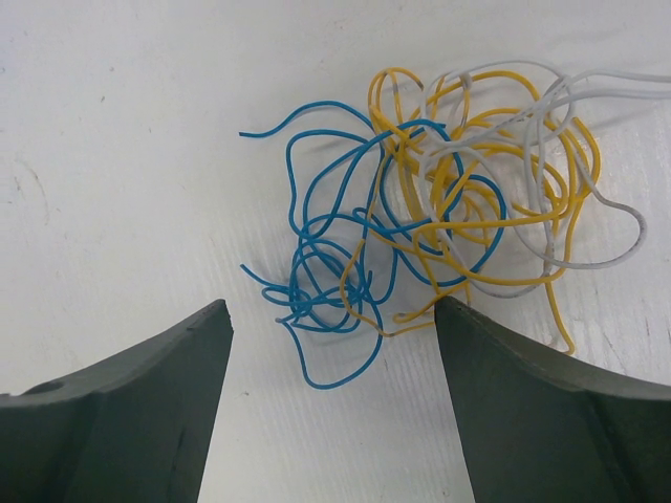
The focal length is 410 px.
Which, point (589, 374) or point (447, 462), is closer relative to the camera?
point (589, 374)

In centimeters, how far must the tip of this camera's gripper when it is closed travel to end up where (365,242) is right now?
6.0

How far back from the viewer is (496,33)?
0.180m

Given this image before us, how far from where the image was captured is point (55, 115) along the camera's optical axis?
254 mm

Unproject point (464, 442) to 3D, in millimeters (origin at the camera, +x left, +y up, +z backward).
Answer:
(-38, -54, -119)

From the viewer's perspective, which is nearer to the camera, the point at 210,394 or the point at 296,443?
the point at 210,394

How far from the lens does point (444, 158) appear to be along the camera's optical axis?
0.175 metres

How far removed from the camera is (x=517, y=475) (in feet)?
0.276

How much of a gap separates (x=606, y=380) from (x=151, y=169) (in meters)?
0.240

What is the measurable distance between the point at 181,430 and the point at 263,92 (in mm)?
173

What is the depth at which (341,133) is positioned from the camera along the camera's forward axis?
0.657 feet

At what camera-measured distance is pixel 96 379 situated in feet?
0.255

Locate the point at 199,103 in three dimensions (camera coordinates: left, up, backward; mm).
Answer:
(76, 87, -225)

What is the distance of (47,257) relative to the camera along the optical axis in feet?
0.869

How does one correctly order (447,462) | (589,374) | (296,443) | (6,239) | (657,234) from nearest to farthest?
(589,374)
(657,234)
(447,462)
(296,443)
(6,239)

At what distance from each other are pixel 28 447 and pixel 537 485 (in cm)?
8.4

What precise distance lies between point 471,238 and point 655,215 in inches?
2.94

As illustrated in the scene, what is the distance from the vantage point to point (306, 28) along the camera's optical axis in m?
0.204

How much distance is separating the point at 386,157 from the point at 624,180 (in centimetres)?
10.1

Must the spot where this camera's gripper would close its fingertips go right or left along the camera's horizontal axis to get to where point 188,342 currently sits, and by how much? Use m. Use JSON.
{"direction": "left", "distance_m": 0.037}

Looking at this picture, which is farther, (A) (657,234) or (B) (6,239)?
(B) (6,239)

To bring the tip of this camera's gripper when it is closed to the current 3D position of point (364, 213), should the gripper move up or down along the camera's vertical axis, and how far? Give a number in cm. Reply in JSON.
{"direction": "up", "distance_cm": 4.0}

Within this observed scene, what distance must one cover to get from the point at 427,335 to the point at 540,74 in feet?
0.421

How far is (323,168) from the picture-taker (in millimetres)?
206

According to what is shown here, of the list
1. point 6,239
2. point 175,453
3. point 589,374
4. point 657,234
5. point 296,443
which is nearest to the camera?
point 589,374

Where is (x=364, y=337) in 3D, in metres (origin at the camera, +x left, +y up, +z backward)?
(-0.014, -0.040, -0.208)

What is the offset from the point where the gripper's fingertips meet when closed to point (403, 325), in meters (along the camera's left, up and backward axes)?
(-0.034, -0.015, -0.052)
